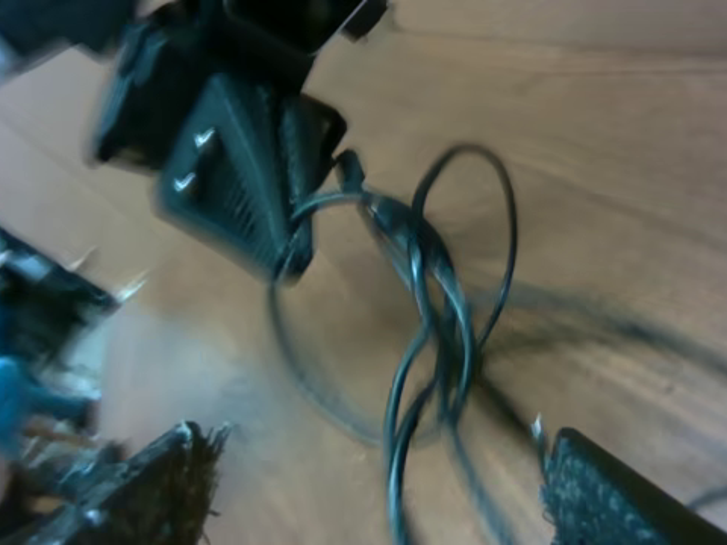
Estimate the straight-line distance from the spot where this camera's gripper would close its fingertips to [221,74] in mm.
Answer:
151

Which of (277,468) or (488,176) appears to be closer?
(277,468)

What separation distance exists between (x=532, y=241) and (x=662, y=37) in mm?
241

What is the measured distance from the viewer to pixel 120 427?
26.36 inches

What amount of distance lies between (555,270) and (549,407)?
115 mm

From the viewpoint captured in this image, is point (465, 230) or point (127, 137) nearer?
point (127, 137)

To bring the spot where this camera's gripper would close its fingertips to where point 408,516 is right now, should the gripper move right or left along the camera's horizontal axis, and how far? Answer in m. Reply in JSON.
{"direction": "right", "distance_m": 0.027}

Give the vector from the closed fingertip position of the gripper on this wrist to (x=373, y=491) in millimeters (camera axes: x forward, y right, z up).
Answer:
(277, 3, -131)

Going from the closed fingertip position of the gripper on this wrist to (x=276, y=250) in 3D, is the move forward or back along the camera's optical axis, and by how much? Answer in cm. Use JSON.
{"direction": "forward", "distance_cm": 7.2}

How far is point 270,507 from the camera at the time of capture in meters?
0.42

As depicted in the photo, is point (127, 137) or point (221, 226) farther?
point (127, 137)

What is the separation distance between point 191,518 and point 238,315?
0.59 meters

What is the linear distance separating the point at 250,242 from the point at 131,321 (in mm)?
789

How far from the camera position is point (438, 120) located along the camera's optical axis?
643 millimetres

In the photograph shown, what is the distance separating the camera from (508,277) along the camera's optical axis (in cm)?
41.3

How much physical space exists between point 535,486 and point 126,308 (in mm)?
829

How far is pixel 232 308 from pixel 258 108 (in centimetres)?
52.5

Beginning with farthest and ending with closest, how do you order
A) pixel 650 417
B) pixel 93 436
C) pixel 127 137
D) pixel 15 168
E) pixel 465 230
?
pixel 15 168 → pixel 93 436 → pixel 465 230 → pixel 650 417 → pixel 127 137

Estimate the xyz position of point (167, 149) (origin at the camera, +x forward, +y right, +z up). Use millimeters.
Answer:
(213, -83, 53)

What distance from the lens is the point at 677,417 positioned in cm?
27.4

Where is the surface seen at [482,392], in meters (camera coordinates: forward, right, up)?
(0.363, 0.089, -0.090)

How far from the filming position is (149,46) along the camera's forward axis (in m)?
0.18

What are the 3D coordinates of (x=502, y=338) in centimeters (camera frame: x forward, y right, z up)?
(38.2, 11.0, -5.2)

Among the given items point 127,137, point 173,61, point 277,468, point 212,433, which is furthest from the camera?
point 212,433

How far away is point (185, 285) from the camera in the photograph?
2.692ft

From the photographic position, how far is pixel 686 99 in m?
0.41

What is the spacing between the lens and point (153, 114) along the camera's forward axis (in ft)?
0.67
